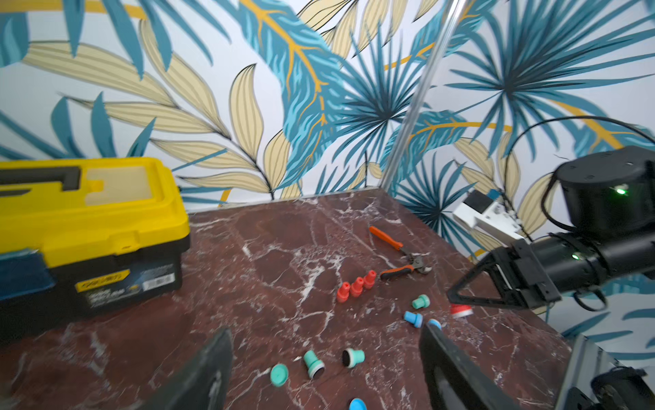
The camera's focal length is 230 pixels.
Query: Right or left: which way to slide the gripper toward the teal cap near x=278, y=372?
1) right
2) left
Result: 2
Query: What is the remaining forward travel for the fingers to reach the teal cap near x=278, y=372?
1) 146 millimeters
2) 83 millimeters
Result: 1
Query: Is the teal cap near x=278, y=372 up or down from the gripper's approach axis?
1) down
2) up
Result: 1
